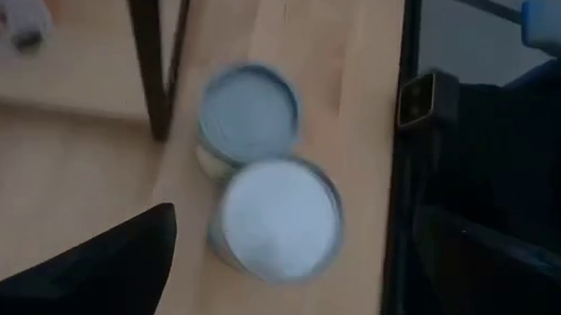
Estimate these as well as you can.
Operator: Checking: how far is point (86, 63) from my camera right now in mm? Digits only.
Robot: 232
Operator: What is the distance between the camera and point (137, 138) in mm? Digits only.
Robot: 274
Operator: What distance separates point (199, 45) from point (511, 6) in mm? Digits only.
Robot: 1647
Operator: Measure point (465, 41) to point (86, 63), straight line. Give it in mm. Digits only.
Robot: 1441
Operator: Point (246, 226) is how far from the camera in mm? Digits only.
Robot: 186
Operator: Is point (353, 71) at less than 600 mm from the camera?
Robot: Yes
